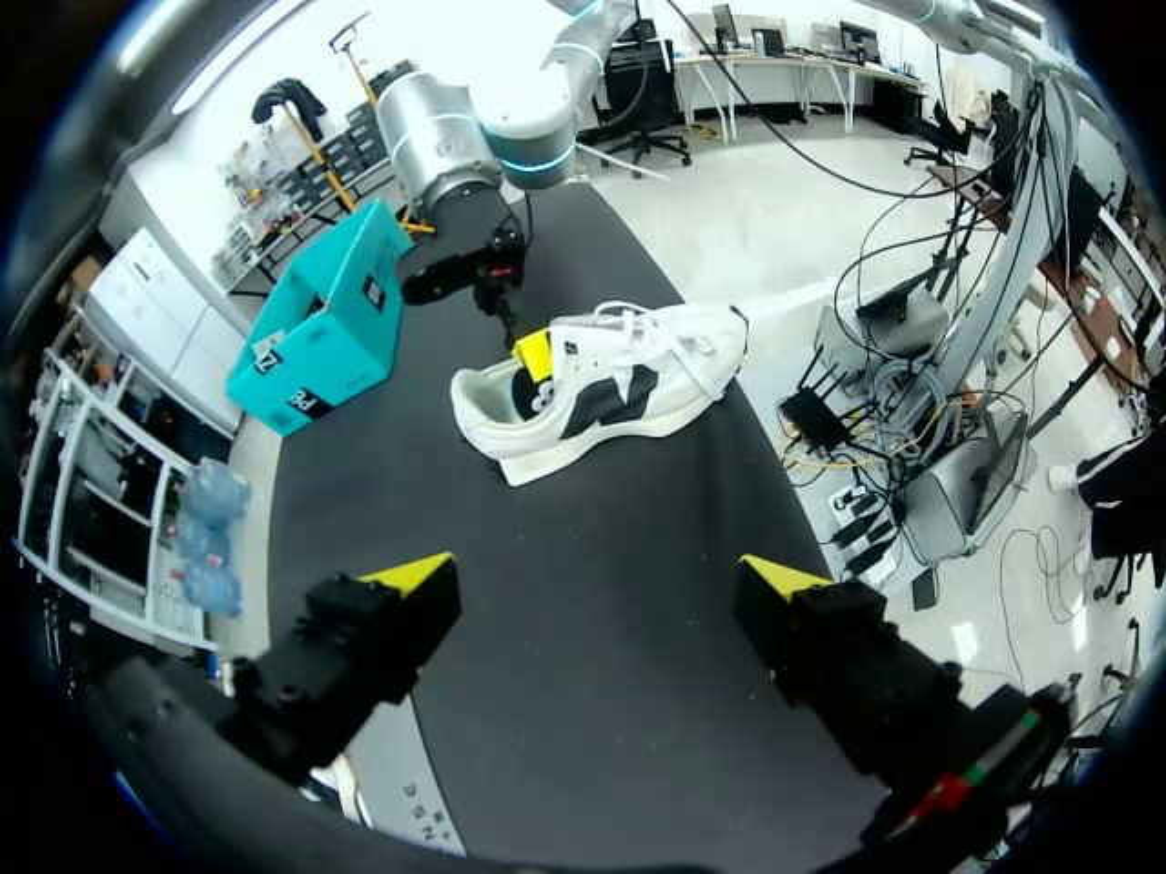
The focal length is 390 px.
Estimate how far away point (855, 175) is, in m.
1.72
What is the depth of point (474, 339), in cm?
50.3
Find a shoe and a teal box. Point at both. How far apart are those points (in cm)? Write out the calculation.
Shoe: at (642, 372), depth ≈ 32.8 cm
Teal box: at (334, 304), depth ≈ 40.0 cm
Offset across the image ≈ 39.6 cm
Depth offset = 40.0 − 32.8 = 7.2 cm
Total distance = √(offset across the image² + depth offset²) = √(39.6² + 7.2²) = 40.2 cm
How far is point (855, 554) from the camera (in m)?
0.74
